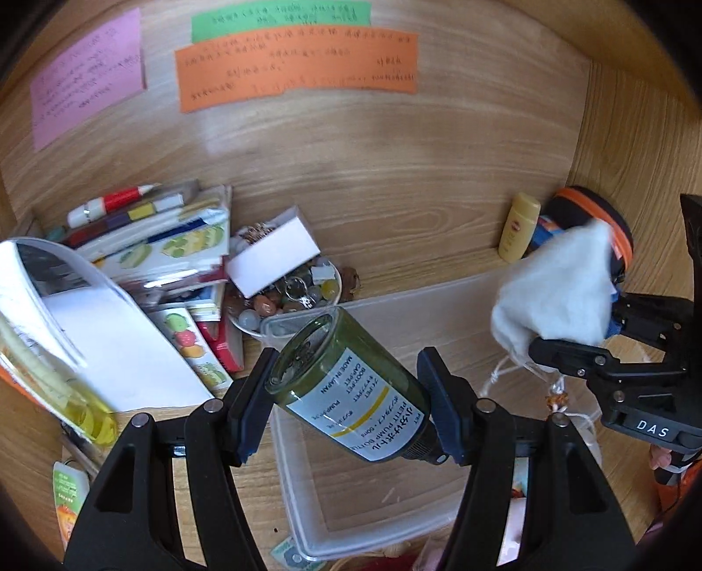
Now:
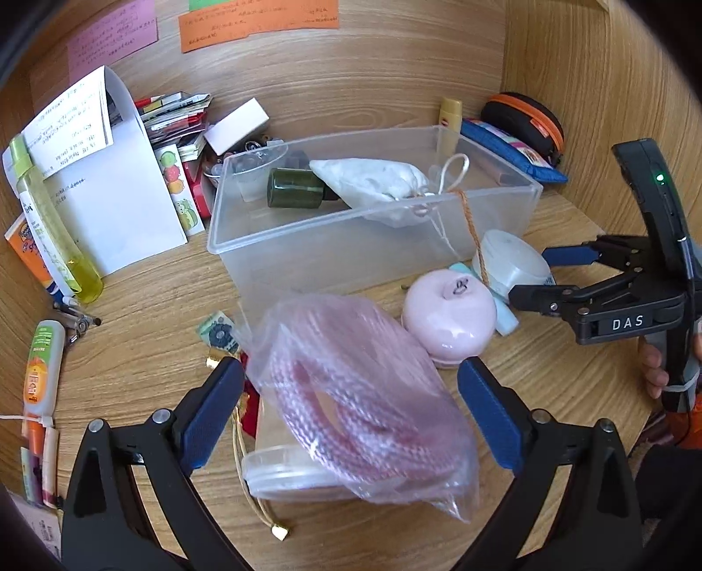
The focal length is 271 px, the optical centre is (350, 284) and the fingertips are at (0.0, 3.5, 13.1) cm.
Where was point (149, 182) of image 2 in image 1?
[153, 350]
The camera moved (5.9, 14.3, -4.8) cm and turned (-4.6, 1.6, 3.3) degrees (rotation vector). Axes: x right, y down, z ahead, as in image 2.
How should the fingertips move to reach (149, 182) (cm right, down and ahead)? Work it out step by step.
In image 1: (153, 350)
Lens distortion: too large to triangulate
Estimated depth ≈ 19.8 cm
Right of the camera ≈ -19.9 cm
Down from the camera ≈ -10.0 cm
Offset = (right, down, depth) − fingertips = (-19.9, -10.0, 19.8) − (0.0, 3.5, 13.1) = (-19.9, -13.5, 6.7) cm
If I closed now, would that point be between the fingertips? no
